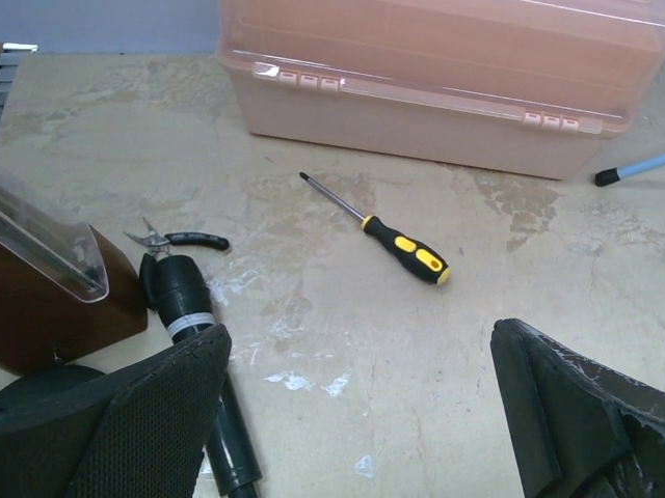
### Would the brown metronome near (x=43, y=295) remain out ahead of the end effector after it moves 3 in forward? Answer yes or no.
Yes

### From the wrist camera view, is the brown metronome on the gripper's left side? Answer yes or no.
Yes

